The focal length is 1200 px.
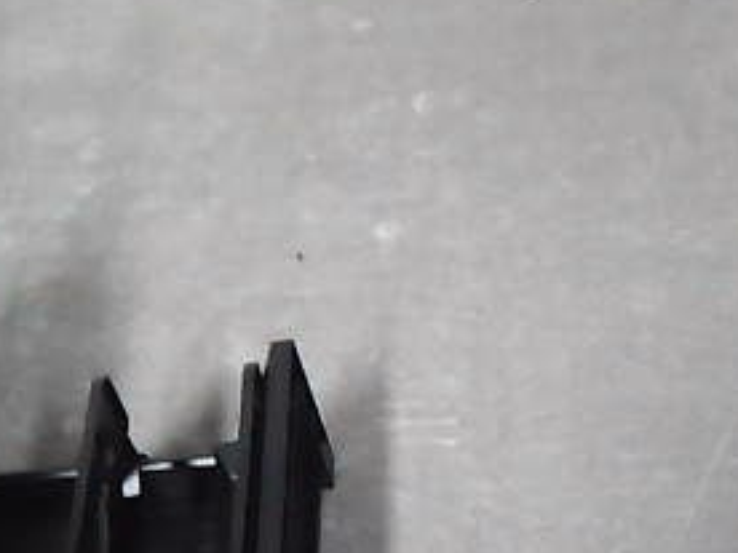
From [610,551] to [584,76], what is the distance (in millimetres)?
255

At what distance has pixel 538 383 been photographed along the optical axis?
0.472m

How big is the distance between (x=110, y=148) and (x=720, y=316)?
30.7cm

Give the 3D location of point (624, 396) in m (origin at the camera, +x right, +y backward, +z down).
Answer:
(0.098, -0.461, 0.046)

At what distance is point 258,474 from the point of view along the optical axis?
0.375 meters

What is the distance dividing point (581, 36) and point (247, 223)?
7.54 inches

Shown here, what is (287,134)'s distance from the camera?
1.945 ft

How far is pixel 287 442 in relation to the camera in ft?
1.253

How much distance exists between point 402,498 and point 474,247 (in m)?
0.128

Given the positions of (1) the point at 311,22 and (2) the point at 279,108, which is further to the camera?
(1) the point at 311,22

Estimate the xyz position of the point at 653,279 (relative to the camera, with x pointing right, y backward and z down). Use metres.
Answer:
(0.117, -0.497, 0.001)

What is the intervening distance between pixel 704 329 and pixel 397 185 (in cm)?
15.8

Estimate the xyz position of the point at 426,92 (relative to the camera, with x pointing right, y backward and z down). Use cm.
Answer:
(2.8, -59.7, -8.9)

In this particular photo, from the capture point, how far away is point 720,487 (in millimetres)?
429

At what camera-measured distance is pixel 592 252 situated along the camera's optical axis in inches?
20.20

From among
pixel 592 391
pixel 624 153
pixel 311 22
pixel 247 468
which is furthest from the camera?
pixel 311 22

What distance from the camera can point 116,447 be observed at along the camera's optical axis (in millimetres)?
427

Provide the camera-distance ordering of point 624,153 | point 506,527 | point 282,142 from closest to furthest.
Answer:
point 506,527
point 624,153
point 282,142

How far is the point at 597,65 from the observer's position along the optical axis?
0.589m

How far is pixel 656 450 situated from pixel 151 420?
202 millimetres

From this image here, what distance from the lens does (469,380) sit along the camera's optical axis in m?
0.478

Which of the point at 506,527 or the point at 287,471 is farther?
the point at 506,527

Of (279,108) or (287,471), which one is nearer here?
(287,471)
